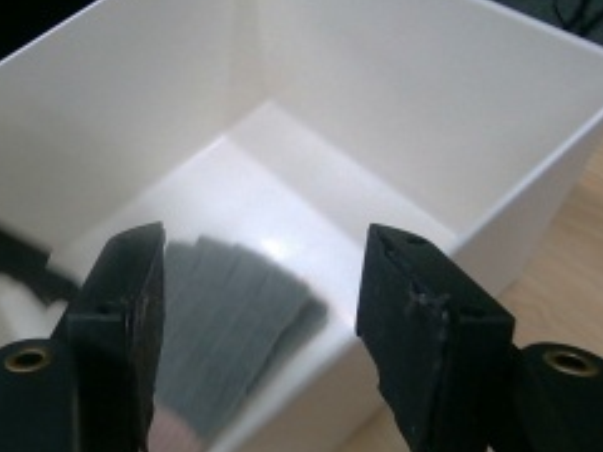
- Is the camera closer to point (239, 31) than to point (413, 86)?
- No
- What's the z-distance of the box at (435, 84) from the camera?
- About 28.2 centimeters
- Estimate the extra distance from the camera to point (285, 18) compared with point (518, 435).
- About 26.1 centimeters
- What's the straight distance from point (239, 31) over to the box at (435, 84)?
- About 13.2 centimeters
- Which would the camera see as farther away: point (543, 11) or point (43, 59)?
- Point (543, 11)
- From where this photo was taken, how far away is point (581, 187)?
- About 36.2 centimeters
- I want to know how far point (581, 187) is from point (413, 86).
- About 13.9 centimeters
